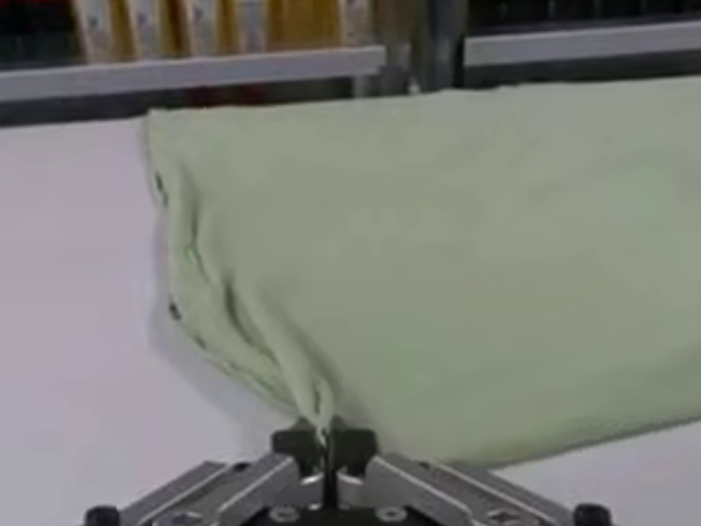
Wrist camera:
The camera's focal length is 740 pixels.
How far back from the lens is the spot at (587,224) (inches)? 15.4 in
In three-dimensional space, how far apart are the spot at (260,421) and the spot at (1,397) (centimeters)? 9.8 cm
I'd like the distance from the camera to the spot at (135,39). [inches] 39.9 in
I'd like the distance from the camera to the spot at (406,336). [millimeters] 303 mm
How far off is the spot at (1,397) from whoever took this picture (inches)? 10.3 in
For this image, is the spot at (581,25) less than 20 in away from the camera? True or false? false
